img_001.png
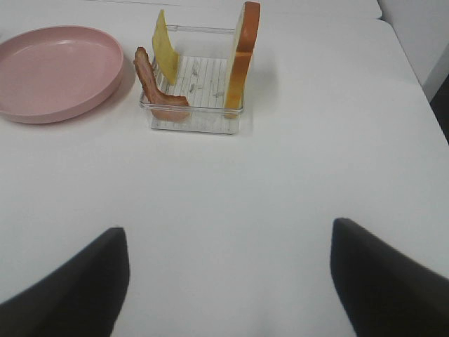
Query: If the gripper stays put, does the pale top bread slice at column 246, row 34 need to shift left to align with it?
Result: Yes.
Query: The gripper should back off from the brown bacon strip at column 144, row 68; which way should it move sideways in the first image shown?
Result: right
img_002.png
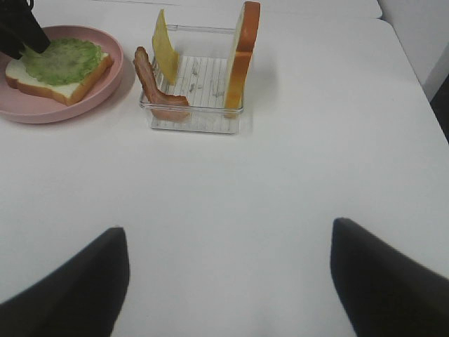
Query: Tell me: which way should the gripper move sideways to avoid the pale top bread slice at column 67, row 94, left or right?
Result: right
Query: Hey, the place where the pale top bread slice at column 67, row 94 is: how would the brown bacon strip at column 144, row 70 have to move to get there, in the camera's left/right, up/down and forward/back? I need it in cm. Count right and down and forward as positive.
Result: -11.2, +2.5, +3.8
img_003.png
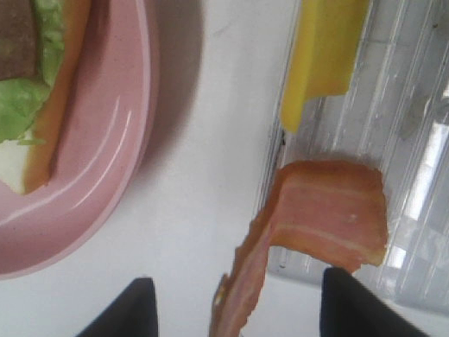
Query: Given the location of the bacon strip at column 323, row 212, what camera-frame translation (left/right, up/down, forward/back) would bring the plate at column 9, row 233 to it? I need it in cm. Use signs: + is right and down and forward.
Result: +14.9, -1.2, -3.2
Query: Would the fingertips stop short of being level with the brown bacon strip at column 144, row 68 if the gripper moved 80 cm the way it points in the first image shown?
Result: No.
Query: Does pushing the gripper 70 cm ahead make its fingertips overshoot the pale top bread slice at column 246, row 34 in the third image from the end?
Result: Yes.
